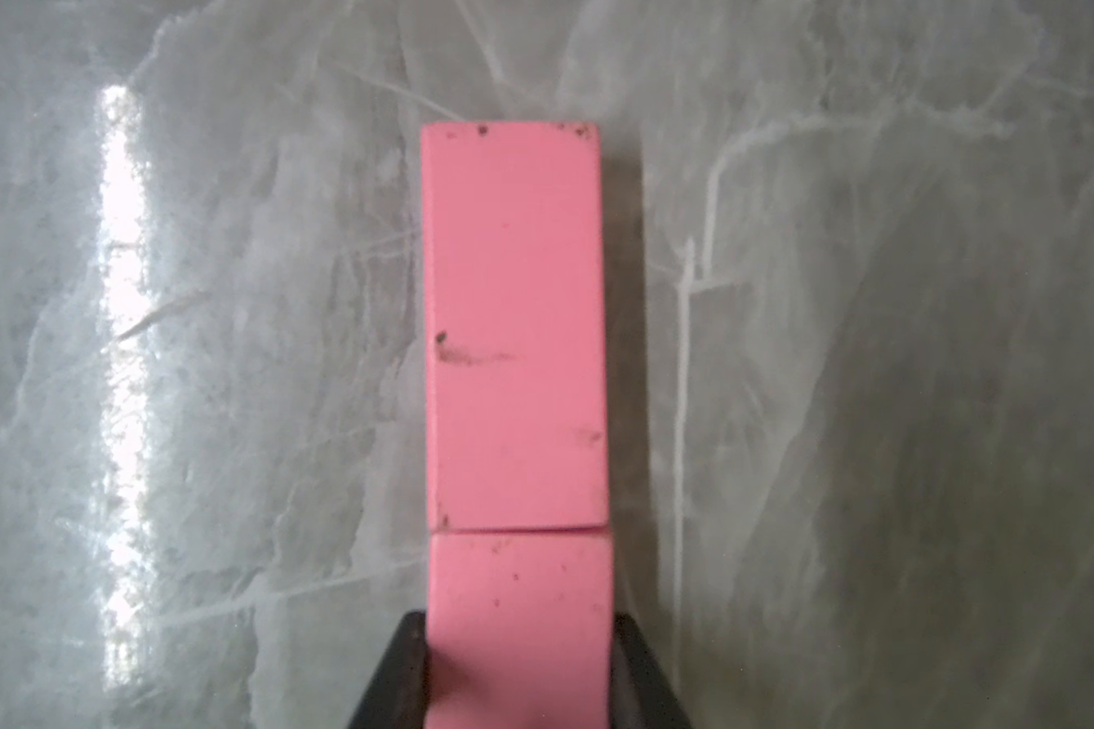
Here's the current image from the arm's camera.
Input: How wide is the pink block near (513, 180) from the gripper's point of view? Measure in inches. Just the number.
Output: 1
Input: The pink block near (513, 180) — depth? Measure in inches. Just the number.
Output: 3
